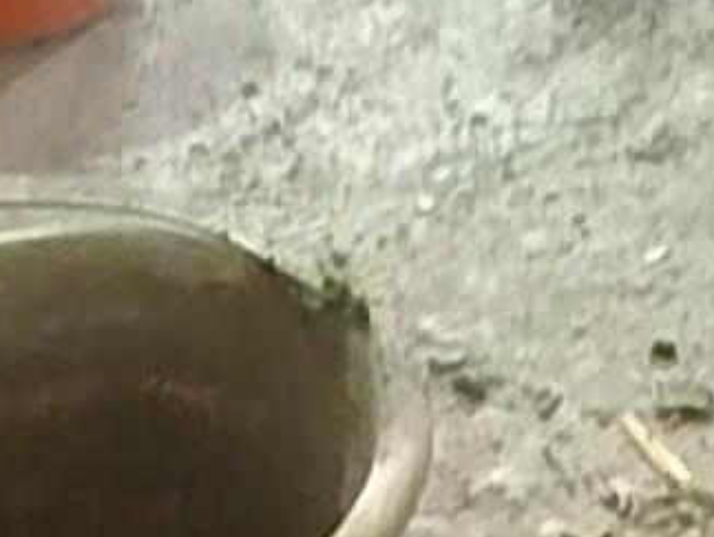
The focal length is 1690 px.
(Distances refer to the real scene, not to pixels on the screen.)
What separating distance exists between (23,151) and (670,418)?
0.45 meters

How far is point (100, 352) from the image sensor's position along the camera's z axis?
672 millimetres

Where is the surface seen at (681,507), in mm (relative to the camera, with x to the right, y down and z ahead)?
(141, 103, 730)

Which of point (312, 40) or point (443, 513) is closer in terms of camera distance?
point (443, 513)

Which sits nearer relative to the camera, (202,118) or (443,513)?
(443,513)

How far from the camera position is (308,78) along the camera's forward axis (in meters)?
1.08

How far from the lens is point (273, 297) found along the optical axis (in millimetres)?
657

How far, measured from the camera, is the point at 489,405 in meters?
0.80

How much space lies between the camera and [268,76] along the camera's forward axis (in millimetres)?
1084

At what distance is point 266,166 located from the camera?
98.2 centimetres

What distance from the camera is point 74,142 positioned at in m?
0.99

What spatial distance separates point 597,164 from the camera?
0.97 m

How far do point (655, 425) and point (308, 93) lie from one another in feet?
1.26

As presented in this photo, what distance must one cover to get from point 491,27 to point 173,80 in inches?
8.62

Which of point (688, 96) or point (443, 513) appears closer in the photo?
point (443, 513)

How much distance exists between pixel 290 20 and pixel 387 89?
0.410 feet

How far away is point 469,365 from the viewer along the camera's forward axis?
2.691 feet

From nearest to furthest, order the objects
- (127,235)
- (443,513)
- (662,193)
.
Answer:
(127,235), (443,513), (662,193)

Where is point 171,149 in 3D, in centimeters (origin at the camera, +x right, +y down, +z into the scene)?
(-11.0, -7.1, 100.6)

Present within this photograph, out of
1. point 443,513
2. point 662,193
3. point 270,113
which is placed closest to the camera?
point 443,513

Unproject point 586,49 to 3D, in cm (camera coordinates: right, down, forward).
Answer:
(14.8, -14.0, 109.7)

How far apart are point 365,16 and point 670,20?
0.672 ft
